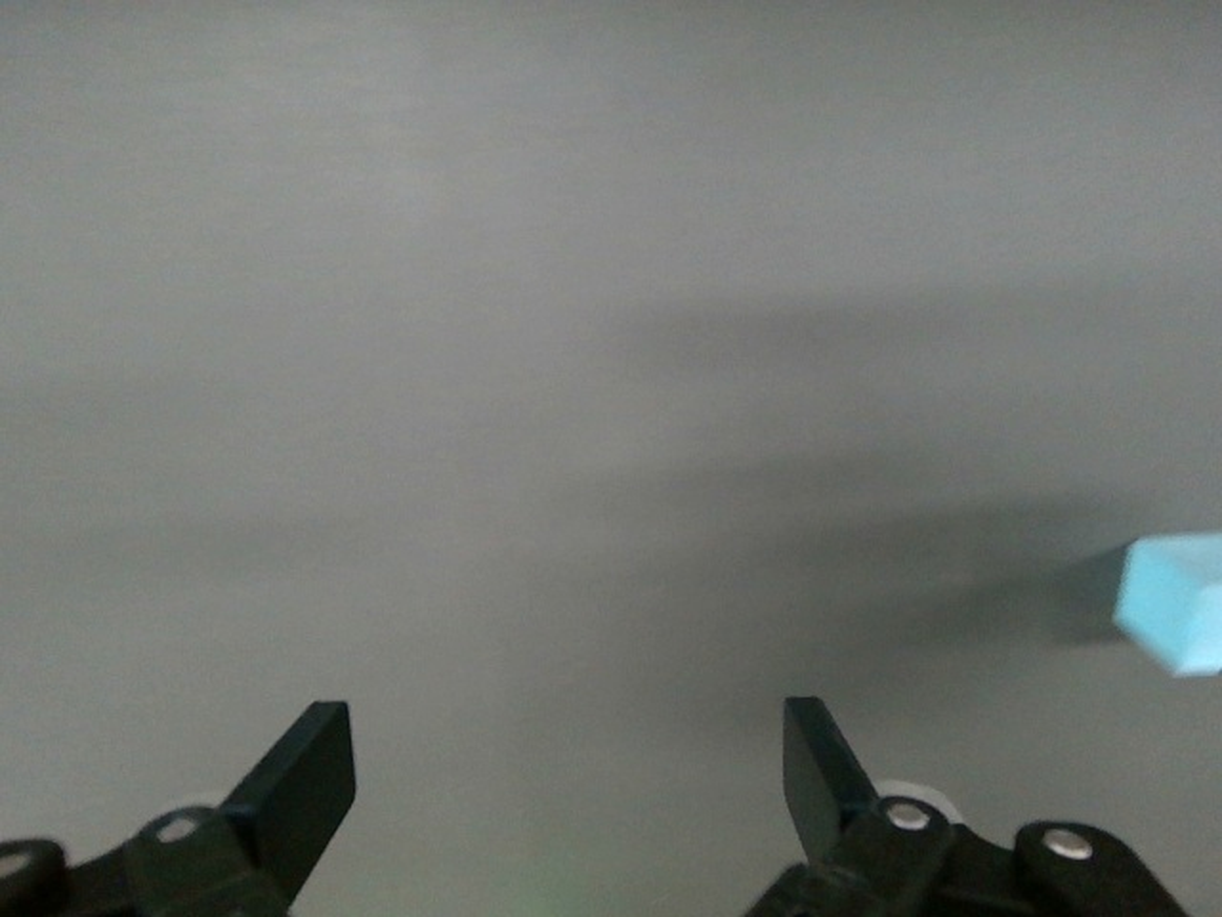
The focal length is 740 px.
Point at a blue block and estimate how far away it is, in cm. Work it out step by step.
Location: (1169, 606)
Edge pixels: (1167, 535), (1167, 667)
Span in the image = 667 - 535 = 132 px
Physical span ≈ 8.0 cm
Distance = focal length · physical span / span in the image = 740 · 8.0 / 132 = 44.8 cm
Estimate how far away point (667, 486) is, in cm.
44.3
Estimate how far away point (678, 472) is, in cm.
44.1
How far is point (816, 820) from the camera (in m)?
0.125
